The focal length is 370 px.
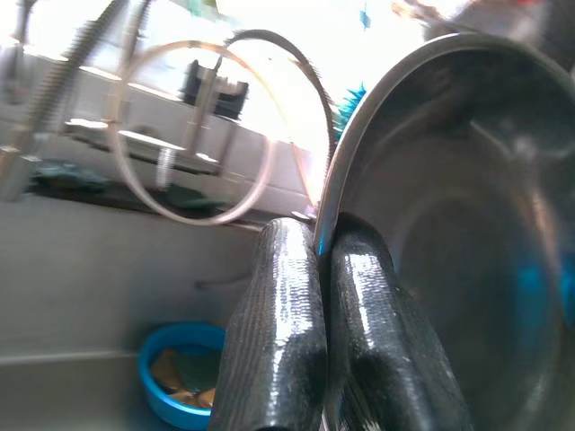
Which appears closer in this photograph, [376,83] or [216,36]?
[376,83]

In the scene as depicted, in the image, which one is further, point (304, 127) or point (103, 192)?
point (304, 127)

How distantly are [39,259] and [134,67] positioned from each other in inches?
9.38

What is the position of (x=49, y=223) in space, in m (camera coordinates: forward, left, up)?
(0.388, 0.264, -0.009)

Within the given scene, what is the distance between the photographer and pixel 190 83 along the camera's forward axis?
0.47 meters

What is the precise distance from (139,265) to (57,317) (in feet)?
0.36

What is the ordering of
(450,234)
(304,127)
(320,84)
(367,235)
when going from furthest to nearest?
(304,127), (320,84), (450,234), (367,235)

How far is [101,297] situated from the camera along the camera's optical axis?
448mm

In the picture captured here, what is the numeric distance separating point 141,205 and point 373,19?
0.38 metres

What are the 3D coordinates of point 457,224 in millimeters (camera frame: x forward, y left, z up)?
(131, -62, -4)

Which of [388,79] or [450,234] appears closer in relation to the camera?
[388,79]

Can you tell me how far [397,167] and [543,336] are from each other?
88 millimetres

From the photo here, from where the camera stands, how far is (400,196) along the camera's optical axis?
119 millimetres

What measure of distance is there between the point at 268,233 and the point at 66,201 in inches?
15.80

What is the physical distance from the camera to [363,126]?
76 mm

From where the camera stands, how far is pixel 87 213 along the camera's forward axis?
40.5 centimetres

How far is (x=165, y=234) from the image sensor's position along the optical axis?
46.5 centimetres

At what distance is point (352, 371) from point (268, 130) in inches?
20.07

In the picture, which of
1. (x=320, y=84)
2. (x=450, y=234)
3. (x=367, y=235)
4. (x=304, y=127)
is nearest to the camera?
(x=367, y=235)

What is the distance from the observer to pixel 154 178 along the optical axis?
0.43 m

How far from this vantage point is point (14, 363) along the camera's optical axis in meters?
0.42

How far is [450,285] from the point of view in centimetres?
12.9

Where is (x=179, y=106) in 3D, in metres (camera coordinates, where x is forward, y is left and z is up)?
(0.470, 0.146, 0.144)
